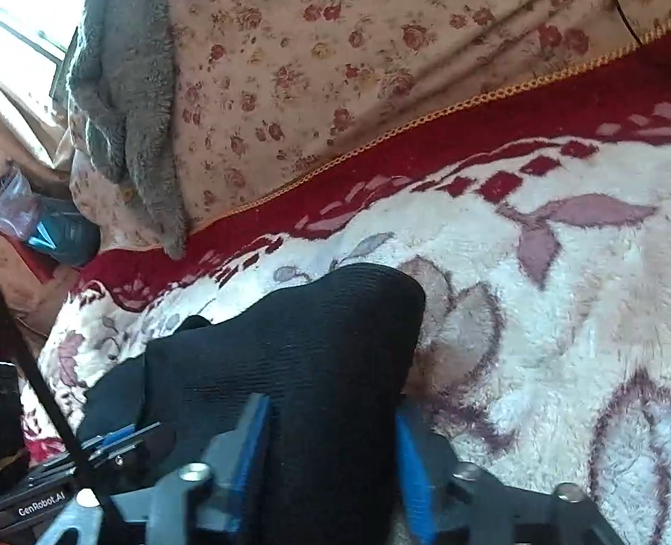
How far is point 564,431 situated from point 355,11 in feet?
1.24

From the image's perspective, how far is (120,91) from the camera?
46.7 cm

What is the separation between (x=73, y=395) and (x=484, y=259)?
702 mm

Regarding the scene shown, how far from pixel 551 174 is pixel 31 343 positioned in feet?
6.05

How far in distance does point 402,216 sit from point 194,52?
42.8 cm

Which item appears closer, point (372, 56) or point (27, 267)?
point (372, 56)

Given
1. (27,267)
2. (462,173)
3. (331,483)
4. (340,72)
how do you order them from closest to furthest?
(331,483) → (462,173) → (340,72) → (27,267)

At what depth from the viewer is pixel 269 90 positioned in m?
0.38

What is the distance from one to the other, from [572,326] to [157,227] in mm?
631

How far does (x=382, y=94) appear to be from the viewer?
1.003ft

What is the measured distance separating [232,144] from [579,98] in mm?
398

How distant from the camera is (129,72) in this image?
17.46 inches

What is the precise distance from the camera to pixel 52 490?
4.24 inches

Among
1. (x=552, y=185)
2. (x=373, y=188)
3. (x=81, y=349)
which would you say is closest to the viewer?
(x=552, y=185)

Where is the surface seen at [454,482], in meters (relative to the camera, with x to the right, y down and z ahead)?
(0.028, 0.048, 0.069)

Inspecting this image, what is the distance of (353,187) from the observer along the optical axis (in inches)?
12.64

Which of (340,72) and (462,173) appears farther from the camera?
(340,72)

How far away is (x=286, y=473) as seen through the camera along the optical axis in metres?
0.09

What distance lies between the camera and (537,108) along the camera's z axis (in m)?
0.22

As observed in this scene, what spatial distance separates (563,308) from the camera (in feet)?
0.37

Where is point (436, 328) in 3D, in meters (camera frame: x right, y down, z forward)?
(0.044, 0.023, 0.147)

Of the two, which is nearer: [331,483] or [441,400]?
[331,483]

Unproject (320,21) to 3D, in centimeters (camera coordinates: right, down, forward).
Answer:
(-1.3, -27.3, 31.2)
